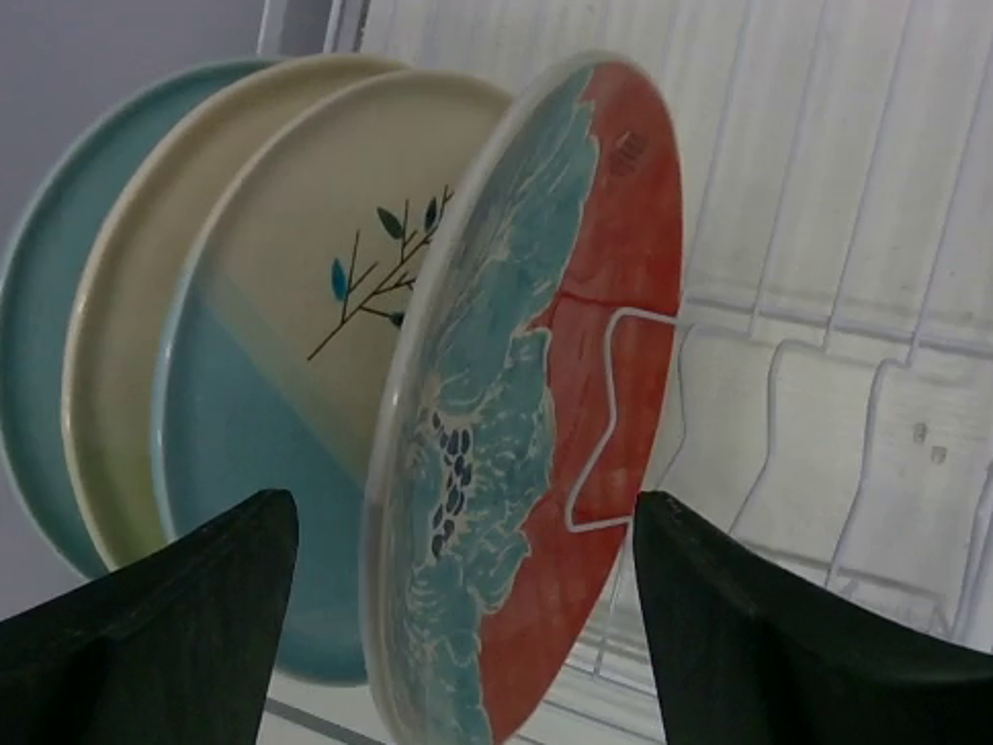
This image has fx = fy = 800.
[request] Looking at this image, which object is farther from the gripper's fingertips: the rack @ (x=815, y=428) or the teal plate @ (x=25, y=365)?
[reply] the rack
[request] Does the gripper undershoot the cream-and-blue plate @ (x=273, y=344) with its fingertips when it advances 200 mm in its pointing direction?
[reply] no
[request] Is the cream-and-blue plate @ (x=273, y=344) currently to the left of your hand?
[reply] yes
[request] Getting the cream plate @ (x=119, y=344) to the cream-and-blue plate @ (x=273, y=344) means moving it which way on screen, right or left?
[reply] right
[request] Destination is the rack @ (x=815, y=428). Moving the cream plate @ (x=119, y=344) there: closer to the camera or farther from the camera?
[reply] farther
